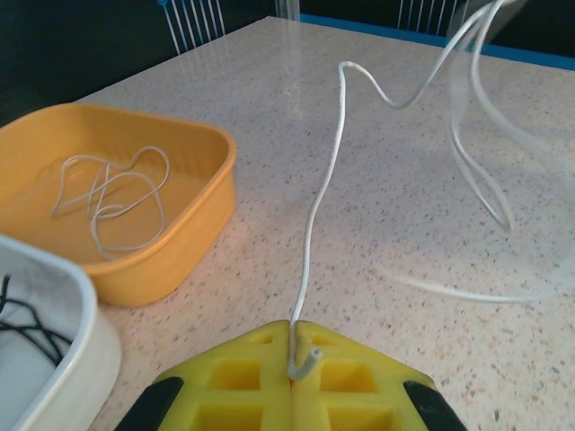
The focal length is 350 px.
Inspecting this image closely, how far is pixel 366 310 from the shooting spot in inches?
9.44

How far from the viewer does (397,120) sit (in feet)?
1.330

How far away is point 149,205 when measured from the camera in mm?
329

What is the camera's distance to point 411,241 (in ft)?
0.911

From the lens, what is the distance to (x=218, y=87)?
50.5cm

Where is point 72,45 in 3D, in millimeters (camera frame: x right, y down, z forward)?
(-304, -240, 488)

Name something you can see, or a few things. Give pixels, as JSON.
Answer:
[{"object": "whitish cable", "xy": [308, 235]}]

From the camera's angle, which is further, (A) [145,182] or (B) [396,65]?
(B) [396,65]

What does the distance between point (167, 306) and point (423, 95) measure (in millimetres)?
388

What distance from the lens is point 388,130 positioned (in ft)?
1.286

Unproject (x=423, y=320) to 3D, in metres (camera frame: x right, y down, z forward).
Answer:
(0.091, 0.070, 0.231)

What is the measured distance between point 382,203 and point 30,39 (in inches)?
19.39

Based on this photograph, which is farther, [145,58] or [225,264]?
[145,58]

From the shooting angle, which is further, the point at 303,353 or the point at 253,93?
the point at 253,93

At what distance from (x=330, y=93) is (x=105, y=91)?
341mm

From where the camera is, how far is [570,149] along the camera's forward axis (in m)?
0.343

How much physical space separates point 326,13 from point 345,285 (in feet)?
2.168

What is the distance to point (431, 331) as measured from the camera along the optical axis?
225mm
